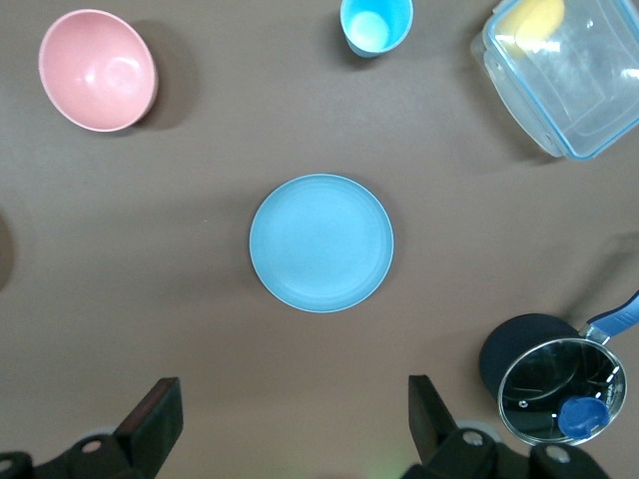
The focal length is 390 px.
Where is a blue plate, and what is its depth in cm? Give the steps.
Position in the image: (320, 243)
Edges: (250, 242), (392, 242)
Span in pixels = 392 - 250 = 142 px
Actual span ≈ 20.3 cm
Distance = focal length · actual span / span in pixels = 390 · 20.3 / 142 = 55.8 cm
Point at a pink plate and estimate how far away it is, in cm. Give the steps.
Position in the image: (98, 77)
Edges: (58, 109), (135, 32)
Span in pixels = √((135 - 58)² + (109 - 32)²) = 109 px
Actual span ≈ 13.3 cm
Distance = focal length · actual span / span in pixels = 390 · 13.3 / 109 = 47.6 cm
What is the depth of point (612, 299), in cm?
57.6
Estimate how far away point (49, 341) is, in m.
0.61
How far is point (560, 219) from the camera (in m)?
0.55
